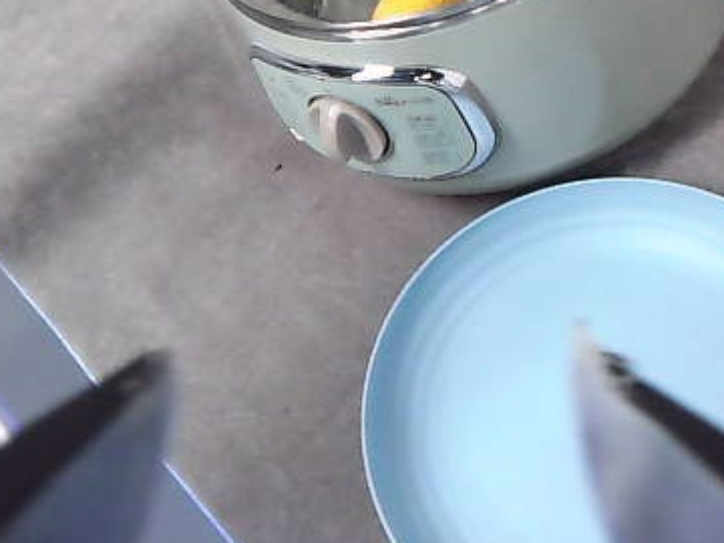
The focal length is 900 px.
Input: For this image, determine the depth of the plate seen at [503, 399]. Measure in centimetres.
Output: I'd estimate 39.7cm.
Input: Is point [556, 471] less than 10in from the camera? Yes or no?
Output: No
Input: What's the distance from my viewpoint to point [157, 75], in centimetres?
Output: It's roughly 60.0cm from the lens.
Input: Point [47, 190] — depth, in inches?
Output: Its depth is about 23.0in.
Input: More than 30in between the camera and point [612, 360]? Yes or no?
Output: No
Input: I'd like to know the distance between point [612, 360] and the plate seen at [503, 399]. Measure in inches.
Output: ~1.9in
